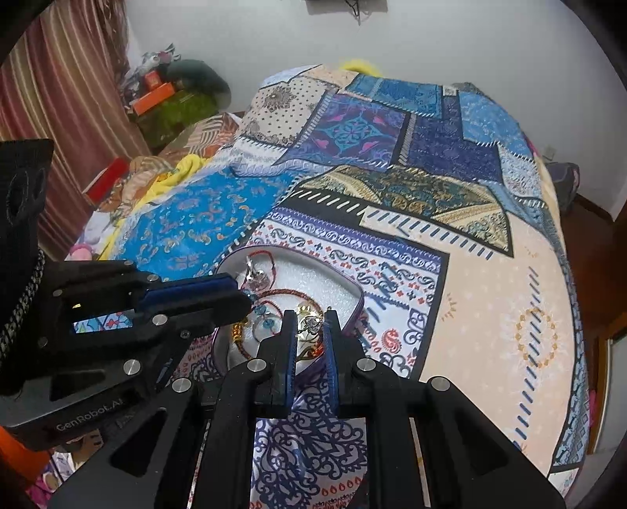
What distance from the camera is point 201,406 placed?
0.06 m

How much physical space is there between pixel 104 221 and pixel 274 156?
68.0 centimetres

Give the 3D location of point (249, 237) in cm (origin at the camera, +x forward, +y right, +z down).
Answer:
(21.5, -5.0, -1.9)

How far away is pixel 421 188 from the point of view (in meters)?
0.24

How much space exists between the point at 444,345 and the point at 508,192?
0.33 m

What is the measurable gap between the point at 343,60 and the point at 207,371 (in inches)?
56.55

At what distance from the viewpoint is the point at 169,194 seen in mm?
408

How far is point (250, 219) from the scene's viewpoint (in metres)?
0.26

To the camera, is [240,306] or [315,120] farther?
[315,120]

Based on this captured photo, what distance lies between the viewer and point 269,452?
0.11m

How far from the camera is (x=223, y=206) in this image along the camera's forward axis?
11.02 inches

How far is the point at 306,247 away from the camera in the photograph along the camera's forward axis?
20.7 cm

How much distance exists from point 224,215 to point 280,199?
7.0cm

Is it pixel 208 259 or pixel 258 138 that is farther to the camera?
pixel 258 138

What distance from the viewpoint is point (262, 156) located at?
1.401 feet

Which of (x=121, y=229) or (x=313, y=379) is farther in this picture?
(x=121, y=229)

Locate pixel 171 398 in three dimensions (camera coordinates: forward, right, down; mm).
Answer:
(57, -42, 43)

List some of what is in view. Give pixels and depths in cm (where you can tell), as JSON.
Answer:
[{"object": "patchwork bedspread", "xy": [490, 313], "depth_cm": 14.7}, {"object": "silver ring", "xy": [312, 324]}]
